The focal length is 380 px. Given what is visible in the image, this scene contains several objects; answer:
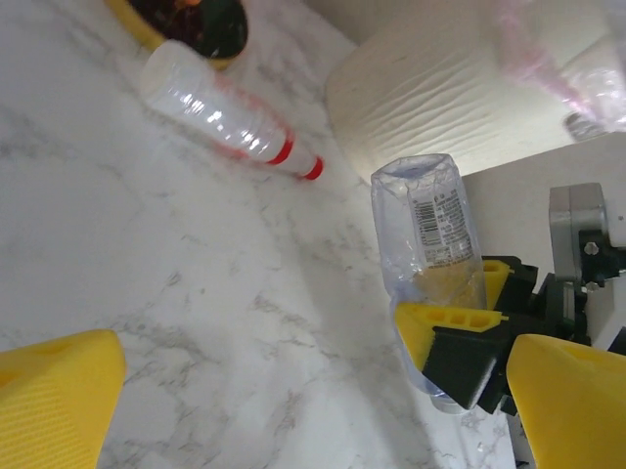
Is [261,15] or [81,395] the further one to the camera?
[261,15]

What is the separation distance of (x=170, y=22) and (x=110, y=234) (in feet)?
0.666

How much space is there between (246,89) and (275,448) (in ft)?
1.185

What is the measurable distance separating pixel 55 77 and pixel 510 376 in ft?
1.108

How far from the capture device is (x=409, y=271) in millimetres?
231

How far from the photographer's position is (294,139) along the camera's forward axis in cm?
39.2

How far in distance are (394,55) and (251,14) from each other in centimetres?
18.0

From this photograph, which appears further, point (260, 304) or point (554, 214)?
point (260, 304)

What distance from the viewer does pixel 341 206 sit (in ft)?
1.614

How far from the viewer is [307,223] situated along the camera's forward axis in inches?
17.21

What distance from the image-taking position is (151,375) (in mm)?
275

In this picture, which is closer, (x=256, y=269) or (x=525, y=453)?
(x=256, y=269)

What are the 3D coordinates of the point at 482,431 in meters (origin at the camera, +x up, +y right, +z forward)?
(-0.319, 0.275, 0.609)

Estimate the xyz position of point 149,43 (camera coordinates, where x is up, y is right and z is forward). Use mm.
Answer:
(169, -145, 338)

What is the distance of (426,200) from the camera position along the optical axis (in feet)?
0.706

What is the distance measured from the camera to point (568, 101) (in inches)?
14.18

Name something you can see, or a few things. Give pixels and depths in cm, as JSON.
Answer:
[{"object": "red cap", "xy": [314, 169], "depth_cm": 42.9}]

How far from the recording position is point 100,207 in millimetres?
279
